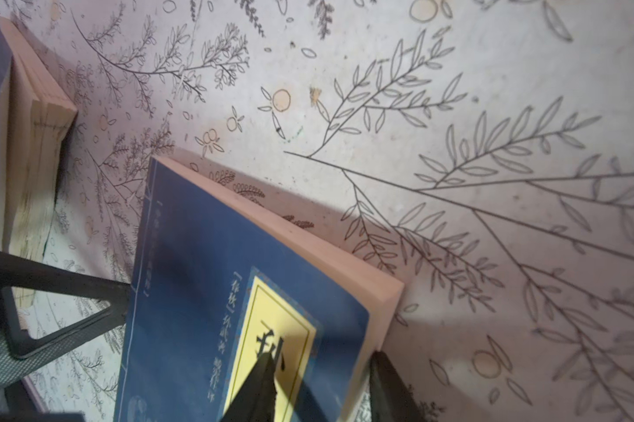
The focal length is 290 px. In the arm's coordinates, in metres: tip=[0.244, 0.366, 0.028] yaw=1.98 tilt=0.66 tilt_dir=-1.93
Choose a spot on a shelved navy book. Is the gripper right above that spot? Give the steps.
Shelved navy book: at (243, 287)
Where the gripper would land: (323, 372)
Gap right in the image ≈ -0.030 m
Gap up in the image ≈ 0.023 m
Image right, in the arm's axes = (cos(yaw), sin(yaw)) = (cos(1.98), sin(1.98)) = (-0.398, 0.917)
Image up, in the arm's axes = (-sin(yaw), cos(yaw)) = (-0.917, -0.398)
Move = gap right * image right + gap up * image up = -0.030 * (-0.398, 0.917) + 0.023 * (-0.917, -0.398) = (-0.009, -0.037) m
New position = tip + move = (0.244, 0.366) + (-0.009, -0.037) = (0.235, 0.329) m
Length of the move = sqrt((-0.009)^2 + (-0.037)^2) = 0.038 m
Lined up (within 0.02 m)? 0.038 >= 0.02, so no
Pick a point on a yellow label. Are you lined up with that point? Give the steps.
Yellow label: at (275, 327)
Where the gripper would land: (323, 372)
Gap right in the image ≈ -0.015 m
Gap up in the image ≈ 0.013 m
Image right, in the arm's axes = (cos(yaw), sin(yaw)) = (cos(1.98), sin(1.98)) = (-0.398, 0.917)
Image up, in the arm's axes = (-sin(yaw), cos(yaw)) = (-0.917, -0.398)
Move = gap right * image right + gap up * image up = -0.015 * (-0.398, 0.917) + 0.013 * (-0.917, -0.398) = (-0.006, -0.019) m
New position = tip + move = (0.244, 0.366) + (-0.006, -0.019) = (0.238, 0.347) m
Length of the move = sqrt((-0.006)^2 + (-0.019)^2) = 0.01992 m
Lined up (within 0.02 m)? 0.01992 < 0.02, so yes
